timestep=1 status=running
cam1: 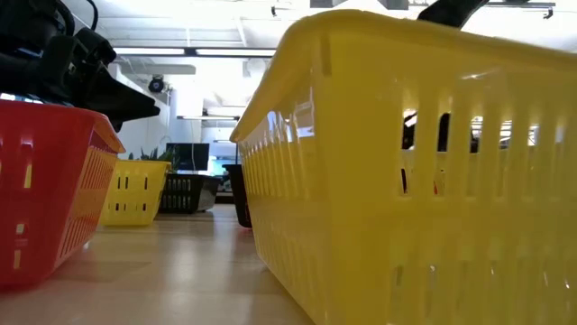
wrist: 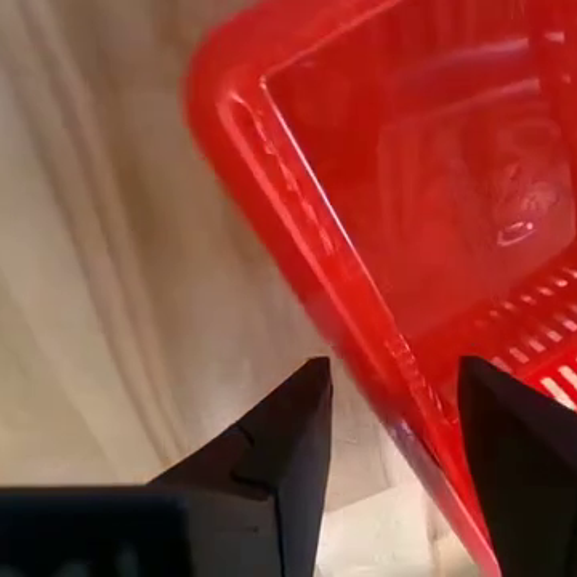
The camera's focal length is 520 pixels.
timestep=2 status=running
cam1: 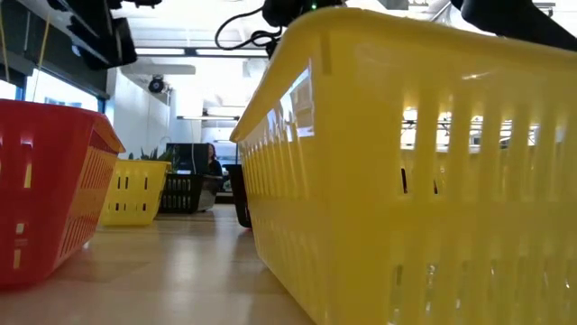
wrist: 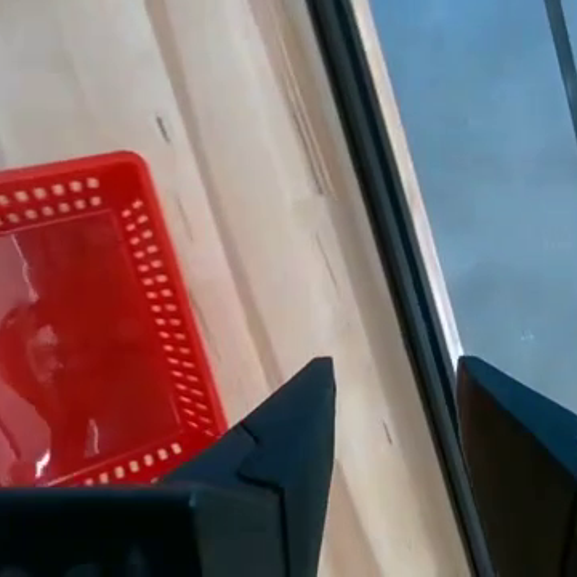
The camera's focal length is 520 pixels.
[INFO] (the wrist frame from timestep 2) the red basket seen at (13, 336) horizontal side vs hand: left
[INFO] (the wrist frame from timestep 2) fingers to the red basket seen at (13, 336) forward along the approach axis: 129 mm
